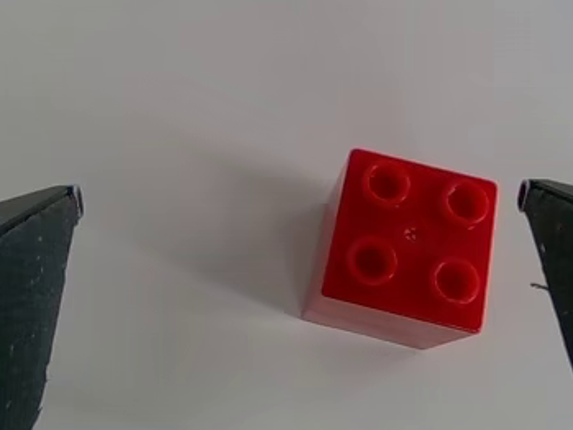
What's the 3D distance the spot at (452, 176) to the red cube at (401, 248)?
0.7in.
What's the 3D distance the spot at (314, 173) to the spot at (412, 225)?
1.6in.
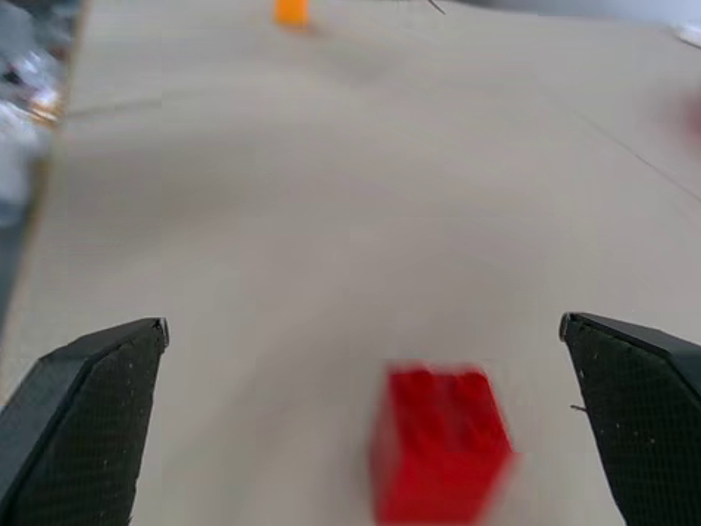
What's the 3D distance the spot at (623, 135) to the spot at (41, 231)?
16.5in.
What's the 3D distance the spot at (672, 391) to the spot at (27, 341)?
8.3in.
